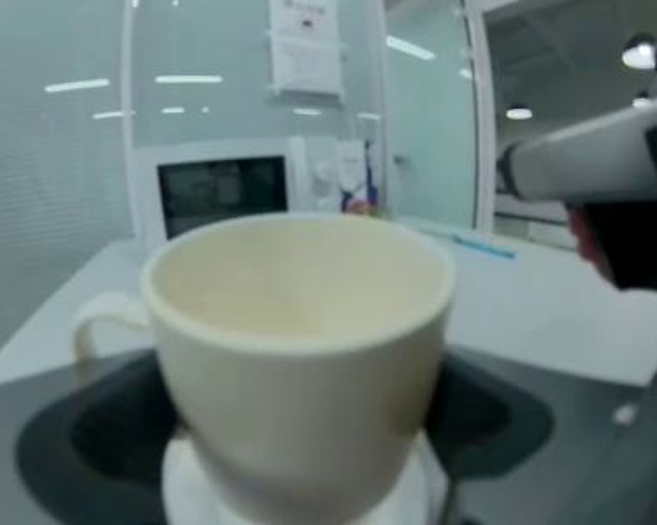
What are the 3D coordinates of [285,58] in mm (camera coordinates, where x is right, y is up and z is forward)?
(-145, 754, 796)

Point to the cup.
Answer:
(303, 346)

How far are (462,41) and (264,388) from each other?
2184 mm

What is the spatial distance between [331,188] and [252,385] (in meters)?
0.523

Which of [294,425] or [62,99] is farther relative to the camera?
[62,99]

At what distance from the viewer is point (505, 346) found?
10.16 inches

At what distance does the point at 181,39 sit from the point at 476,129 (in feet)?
5.796

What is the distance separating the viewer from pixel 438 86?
62.55 inches

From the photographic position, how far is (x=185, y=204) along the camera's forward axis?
45.7 centimetres

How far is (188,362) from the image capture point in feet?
0.262

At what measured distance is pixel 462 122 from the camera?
1589 millimetres

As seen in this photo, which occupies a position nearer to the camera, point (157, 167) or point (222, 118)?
point (157, 167)

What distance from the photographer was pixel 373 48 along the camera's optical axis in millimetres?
969

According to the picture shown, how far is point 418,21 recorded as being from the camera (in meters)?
1.432

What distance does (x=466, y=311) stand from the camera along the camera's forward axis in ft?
1.083

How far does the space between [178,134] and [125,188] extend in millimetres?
249

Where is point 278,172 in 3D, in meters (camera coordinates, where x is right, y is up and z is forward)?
(-0.101, 0.183, 0.514)

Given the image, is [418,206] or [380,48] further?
[418,206]
